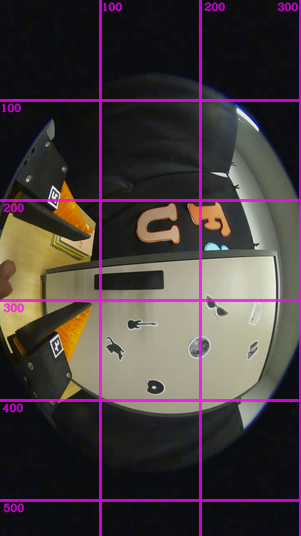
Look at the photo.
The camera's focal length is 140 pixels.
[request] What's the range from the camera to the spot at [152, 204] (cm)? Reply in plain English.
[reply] About 83.2cm from the camera.
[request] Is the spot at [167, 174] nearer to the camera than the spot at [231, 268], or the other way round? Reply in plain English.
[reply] The spot at [231, 268] sits closer.
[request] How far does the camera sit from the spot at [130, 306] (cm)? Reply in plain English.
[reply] Depth: 23.8cm.
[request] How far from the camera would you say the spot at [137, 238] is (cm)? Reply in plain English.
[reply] It's roughly 79.9cm from the lens.
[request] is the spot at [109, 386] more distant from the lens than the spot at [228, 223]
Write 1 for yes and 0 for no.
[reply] 0
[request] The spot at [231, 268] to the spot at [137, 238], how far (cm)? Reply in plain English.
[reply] ~66.4cm
